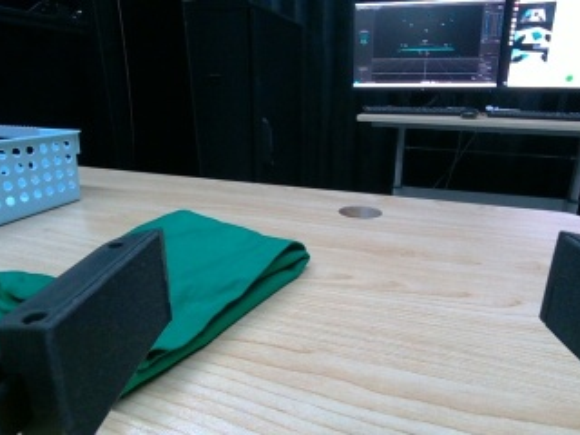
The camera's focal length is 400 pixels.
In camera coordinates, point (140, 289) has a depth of 8.2 centimetres.
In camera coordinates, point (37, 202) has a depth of 44.5 centimetres.
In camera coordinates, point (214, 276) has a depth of 24.9 centimetres.
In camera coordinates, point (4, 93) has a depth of 117.7 centimetres.
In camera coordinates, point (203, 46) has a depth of 158.5 centimetres.
